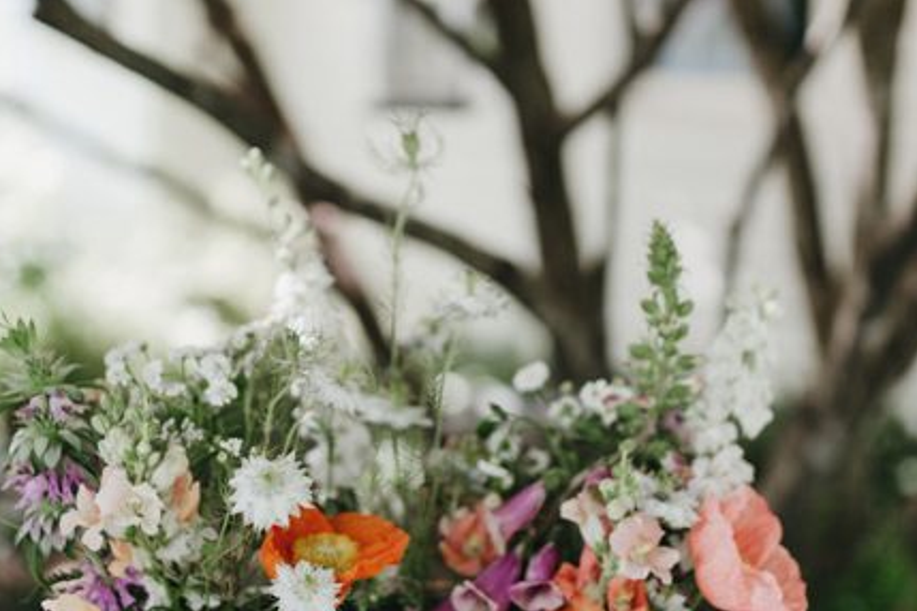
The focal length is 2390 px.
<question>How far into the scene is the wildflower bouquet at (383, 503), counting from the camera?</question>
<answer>~4.3 ft</answer>
